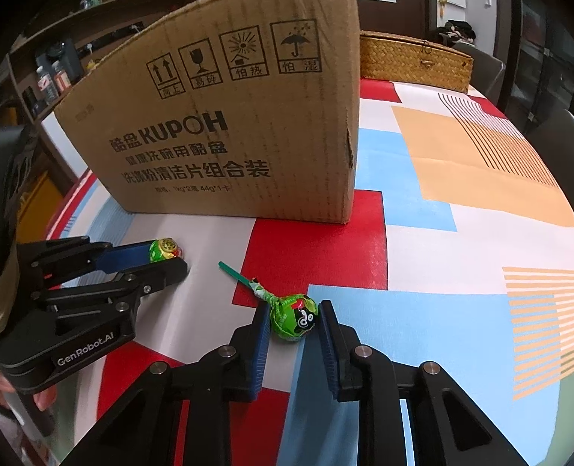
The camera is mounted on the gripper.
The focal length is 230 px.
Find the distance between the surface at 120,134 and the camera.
11.5 cm
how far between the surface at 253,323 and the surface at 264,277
5.7 cm
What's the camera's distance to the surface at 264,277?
14.6 cm
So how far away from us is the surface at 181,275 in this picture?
14.7 cm
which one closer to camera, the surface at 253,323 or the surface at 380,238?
the surface at 253,323
